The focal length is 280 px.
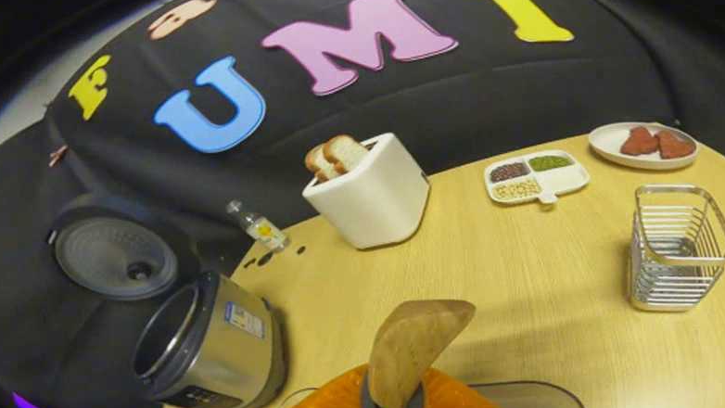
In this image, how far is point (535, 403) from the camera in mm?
120

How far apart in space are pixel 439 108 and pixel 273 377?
2.114ft

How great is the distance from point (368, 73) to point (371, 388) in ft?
2.080

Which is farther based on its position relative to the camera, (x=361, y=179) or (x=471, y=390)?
(x=361, y=179)

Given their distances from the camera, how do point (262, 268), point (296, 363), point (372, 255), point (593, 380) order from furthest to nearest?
point (262, 268) > point (372, 255) > point (296, 363) > point (593, 380)

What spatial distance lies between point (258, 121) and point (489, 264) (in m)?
0.657

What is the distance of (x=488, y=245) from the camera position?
30.5cm

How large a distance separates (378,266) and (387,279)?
1.49 inches

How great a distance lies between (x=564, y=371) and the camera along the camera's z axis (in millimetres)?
133

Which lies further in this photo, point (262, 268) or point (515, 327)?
point (262, 268)

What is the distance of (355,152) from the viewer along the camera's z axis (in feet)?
1.320

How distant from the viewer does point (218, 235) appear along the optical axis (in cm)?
88.7

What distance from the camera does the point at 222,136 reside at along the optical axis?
0.700m

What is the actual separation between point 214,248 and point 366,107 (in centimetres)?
73.1

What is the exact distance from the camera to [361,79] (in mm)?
570

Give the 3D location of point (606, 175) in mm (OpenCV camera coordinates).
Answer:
(338, -80, 278)

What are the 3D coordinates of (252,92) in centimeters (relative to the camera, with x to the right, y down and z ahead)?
(-28.1, -34.8, 61.0)

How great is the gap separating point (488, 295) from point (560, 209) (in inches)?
6.40

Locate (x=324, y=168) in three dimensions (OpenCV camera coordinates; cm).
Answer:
(-5.5, -6.1, 40.6)

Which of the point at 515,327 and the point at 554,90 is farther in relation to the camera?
the point at 554,90

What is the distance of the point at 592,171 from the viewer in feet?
0.992

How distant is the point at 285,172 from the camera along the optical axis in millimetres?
756

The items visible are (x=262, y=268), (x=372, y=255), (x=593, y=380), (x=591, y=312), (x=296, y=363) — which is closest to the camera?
(x=593, y=380)
